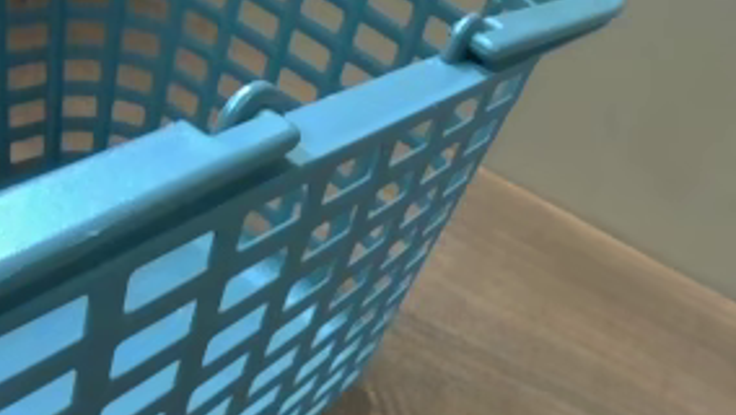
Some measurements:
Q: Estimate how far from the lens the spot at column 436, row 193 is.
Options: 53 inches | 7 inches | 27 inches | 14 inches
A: 14 inches
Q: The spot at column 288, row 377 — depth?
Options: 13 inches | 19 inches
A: 13 inches
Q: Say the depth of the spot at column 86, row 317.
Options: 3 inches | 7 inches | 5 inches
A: 7 inches
